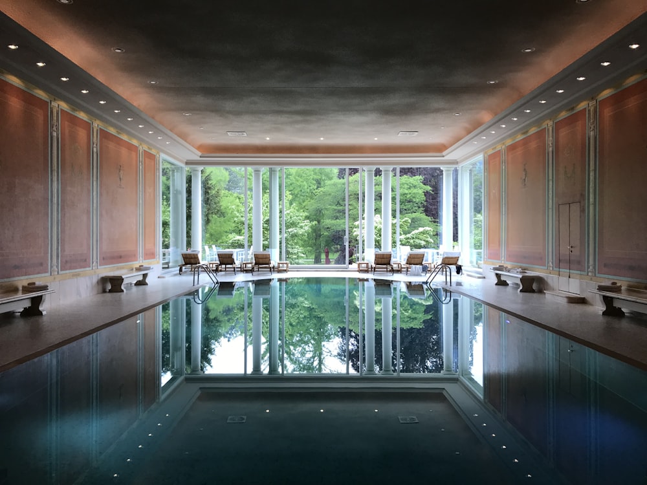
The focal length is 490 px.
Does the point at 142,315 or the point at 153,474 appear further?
the point at 142,315

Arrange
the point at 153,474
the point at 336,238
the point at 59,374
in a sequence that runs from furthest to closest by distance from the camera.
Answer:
the point at 336,238, the point at 59,374, the point at 153,474

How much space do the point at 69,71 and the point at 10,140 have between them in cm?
147

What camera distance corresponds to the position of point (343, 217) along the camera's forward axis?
20.9 meters

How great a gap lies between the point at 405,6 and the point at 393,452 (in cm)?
585

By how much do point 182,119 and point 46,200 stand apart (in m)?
5.45

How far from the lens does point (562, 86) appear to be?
8836 millimetres

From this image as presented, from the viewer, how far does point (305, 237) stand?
21.0 meters

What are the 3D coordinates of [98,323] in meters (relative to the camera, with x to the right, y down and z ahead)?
(-3.23, 1.16, 7.04)

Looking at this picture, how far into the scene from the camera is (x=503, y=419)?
142 inches

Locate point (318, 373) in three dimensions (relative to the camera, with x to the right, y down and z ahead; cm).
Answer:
(-5, 128, 481)

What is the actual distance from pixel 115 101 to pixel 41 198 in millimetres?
2481

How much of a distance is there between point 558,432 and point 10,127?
8.72 meters

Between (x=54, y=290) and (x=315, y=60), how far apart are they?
6190mm

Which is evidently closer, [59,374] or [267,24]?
[59,374]

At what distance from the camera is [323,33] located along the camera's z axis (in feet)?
25.0

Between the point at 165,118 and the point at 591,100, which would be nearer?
the point at 591,100

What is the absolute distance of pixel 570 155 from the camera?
10.2 m

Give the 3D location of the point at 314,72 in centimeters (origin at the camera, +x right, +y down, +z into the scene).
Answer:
(-18, -327, 947)

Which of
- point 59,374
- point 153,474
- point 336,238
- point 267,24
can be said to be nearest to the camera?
point 153,474

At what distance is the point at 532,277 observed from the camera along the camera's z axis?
11.2m

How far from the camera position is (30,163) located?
8.58 metres

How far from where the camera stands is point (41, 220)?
29.2 feet
